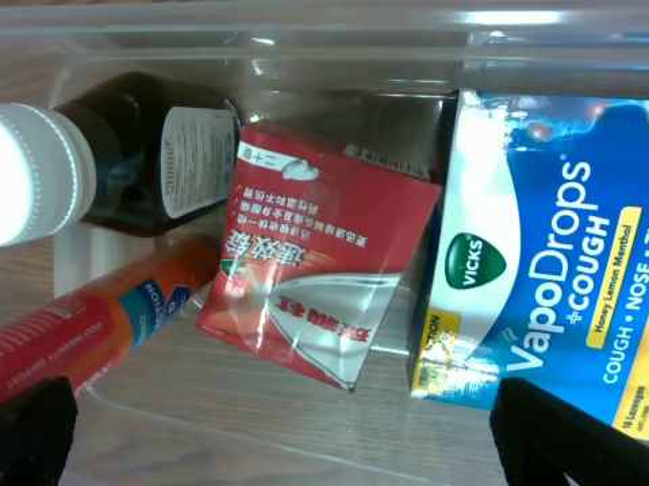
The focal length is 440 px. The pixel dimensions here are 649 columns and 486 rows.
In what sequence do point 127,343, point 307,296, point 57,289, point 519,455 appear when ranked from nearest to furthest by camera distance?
point 519,455 < point 127,343 < point 307,296 < point 57,289

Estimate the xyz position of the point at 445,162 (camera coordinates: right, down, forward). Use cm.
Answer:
(4.1, -2.8, 15.7)

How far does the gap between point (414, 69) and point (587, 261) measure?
0.09 metres

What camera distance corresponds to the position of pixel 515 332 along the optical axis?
15.7 cm

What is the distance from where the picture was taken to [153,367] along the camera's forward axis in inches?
8.93

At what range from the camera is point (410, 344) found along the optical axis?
198 mm

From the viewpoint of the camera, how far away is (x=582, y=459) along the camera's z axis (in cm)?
7.1

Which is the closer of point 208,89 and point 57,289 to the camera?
point 208,89

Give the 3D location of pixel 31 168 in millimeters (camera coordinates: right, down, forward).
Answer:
(-60, -15, 83)

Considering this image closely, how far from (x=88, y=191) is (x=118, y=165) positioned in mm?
14

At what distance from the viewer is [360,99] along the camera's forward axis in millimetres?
180

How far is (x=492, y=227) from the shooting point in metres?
0.15

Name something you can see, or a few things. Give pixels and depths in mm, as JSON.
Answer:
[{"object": "red sachet", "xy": [314, 270], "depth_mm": 157}, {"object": "red tube", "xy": [52, 343], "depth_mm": 108}]

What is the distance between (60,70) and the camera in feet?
0.64

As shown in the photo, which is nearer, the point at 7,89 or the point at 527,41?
the point at 527,41

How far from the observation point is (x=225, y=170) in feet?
0.56

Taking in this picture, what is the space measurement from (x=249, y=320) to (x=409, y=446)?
109 millimetres

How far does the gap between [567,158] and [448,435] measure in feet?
0.45
